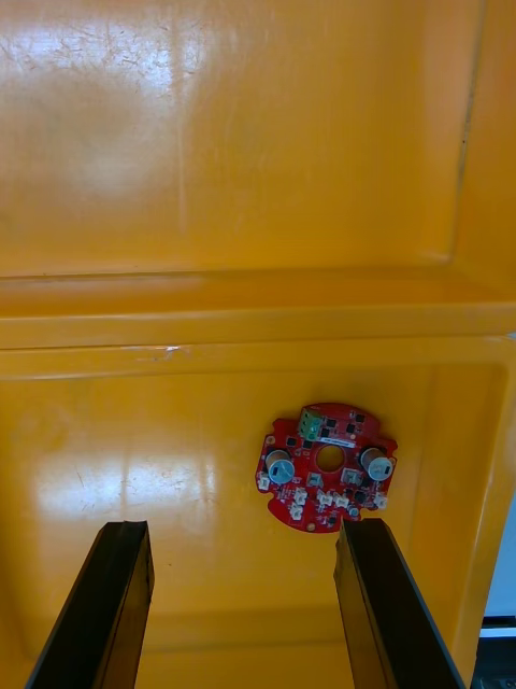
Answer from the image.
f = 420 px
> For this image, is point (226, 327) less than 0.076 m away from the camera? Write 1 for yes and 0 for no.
0
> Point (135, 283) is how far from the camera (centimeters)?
22.9 cm.
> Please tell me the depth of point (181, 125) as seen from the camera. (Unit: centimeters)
21.7 cm.
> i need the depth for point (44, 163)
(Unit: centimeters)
22.0 cm.
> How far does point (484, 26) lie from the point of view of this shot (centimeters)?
20.7 cm.
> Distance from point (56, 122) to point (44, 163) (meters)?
0.021 m.
